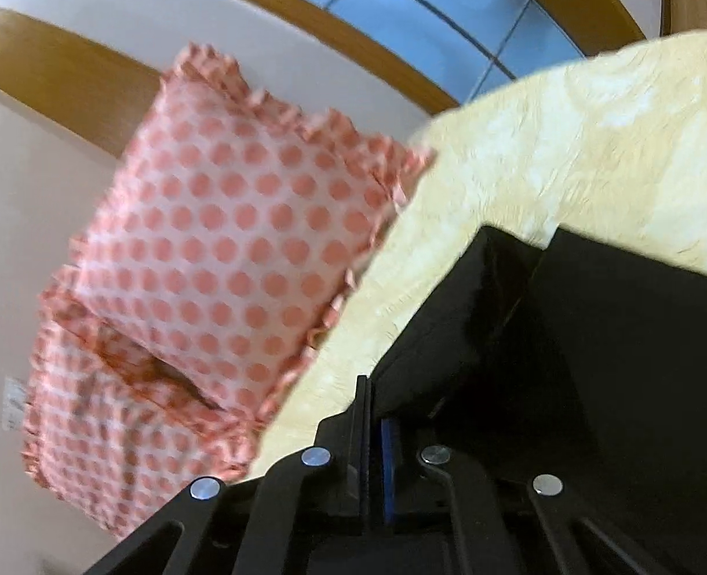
**From the viewpoint of this shot, is the pants at <636, 359> under 60mm away?**
no

**Which is closer to where the photo was taken from, the cream bedspread at <636, 149> or the spot at pixel <331, 383>? Reply in plain English.**
It's the cream bedspread at <636, 149>.

**Of the spot at pixel <209, 138> and the spot at pixel <68, 284>, which one is farther from the camera? Reply in plain English.**
That would be the spot at pixel <68, 284>.

**In this picture, how far from the camera is the spot at pixel <210, 258>? Reply in plain English.**
The depth is 394mm.

**Between the spot at pixel <230, 202> and the spot at pixel <396, 137>, which is at greater depth? Reply in plain English.**
The spot at pixel <396, 137>, I'd say.

